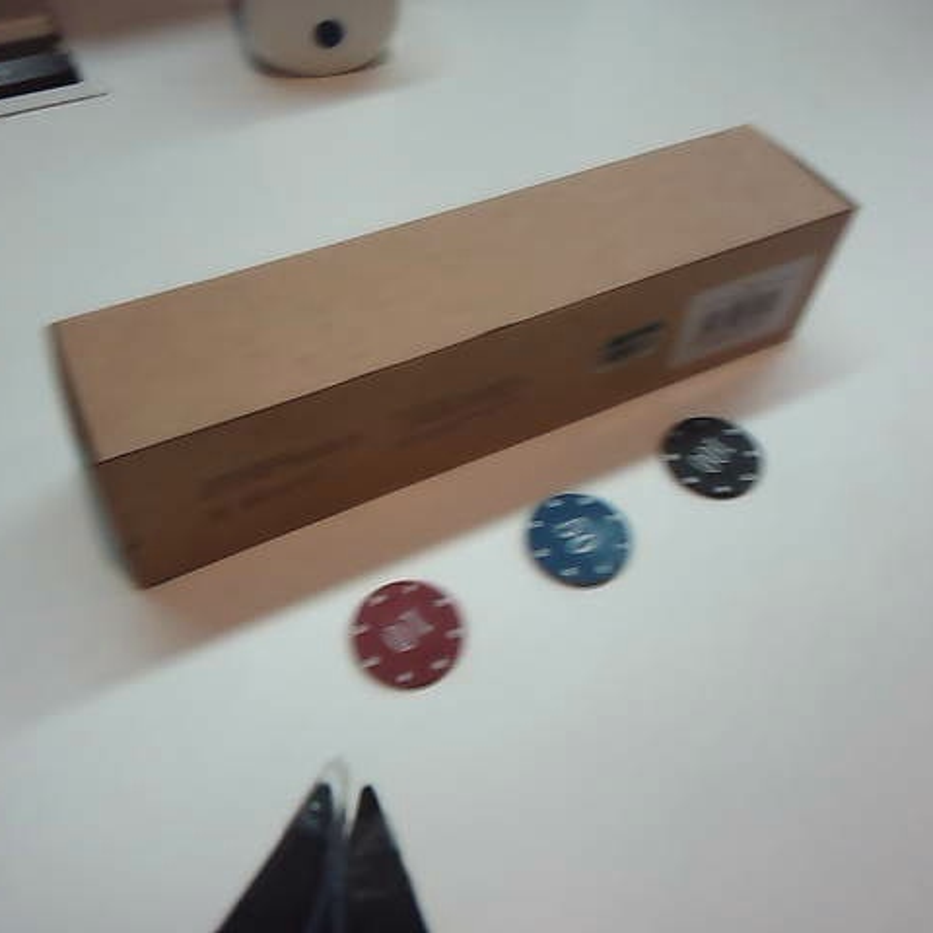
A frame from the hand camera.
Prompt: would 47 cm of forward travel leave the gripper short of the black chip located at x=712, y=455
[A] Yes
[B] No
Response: [B]

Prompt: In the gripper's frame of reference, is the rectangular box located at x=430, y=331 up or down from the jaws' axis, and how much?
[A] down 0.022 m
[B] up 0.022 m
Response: [A]

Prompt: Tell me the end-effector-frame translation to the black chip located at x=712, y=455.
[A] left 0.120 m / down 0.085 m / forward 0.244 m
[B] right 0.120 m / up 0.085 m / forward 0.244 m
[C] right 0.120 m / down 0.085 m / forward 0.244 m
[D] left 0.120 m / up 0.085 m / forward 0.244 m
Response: [C]

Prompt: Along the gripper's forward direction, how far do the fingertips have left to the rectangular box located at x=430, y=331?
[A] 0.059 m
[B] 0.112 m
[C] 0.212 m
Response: [C]

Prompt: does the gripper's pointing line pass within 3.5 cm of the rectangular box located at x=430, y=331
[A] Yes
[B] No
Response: [A]

